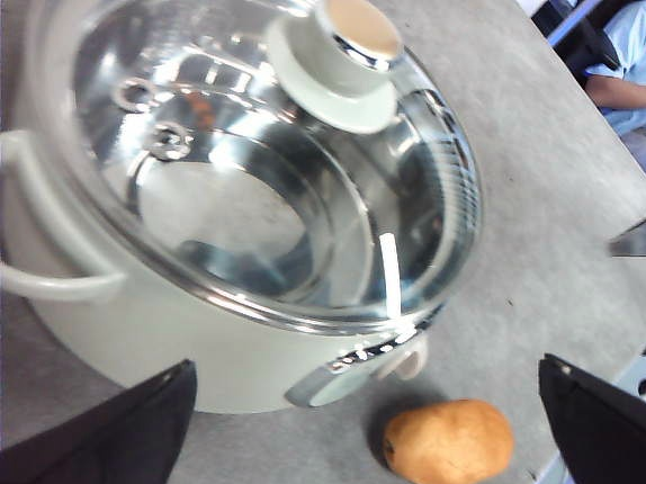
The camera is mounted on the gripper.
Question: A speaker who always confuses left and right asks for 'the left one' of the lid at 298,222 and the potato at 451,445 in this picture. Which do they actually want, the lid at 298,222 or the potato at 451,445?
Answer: The potato.

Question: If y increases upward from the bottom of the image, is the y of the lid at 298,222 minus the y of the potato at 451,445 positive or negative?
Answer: Positive.

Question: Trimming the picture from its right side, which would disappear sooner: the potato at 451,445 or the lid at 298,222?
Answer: The potato.

